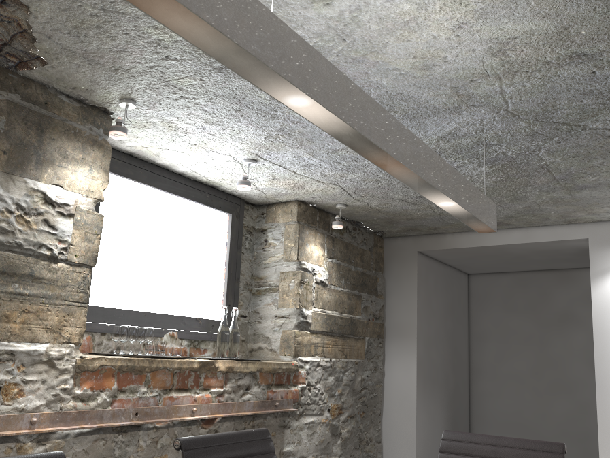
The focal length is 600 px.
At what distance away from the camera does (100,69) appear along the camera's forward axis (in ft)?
7.58

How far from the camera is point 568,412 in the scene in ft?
17.8

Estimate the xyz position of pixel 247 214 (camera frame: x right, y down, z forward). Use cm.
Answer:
(-40, -10, 417)

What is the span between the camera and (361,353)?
15.2 feet

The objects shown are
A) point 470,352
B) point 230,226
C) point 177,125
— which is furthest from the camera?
point 470,352

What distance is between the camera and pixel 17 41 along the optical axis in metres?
2.14

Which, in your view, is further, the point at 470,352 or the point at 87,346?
the point at 470,352

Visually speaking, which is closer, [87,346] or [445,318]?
[87,346]

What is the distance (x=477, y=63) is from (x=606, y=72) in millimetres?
468

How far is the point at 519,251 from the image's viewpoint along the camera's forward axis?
4905 millimetres

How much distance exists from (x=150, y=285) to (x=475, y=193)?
196 centimetres

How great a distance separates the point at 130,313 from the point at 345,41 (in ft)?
6.29

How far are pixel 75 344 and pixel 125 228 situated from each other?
908 millimetres

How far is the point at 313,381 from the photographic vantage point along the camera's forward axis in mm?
4017

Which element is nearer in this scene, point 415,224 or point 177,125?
point 177,125

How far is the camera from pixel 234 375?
130 inches

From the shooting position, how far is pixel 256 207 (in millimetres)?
4260

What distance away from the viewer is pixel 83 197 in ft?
8.47

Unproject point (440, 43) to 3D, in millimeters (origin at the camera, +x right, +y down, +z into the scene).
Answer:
(450, -618, 2027)

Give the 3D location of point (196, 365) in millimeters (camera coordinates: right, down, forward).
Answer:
(-553, 695, 3045)

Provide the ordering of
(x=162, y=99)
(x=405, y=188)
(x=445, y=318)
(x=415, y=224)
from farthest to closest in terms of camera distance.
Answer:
(x=445, y=318), (x=415, y=224), (x=405, y=188), (x=162, y=99)

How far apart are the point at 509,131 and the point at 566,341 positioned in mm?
3465

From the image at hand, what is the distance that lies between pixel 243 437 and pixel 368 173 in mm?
1787
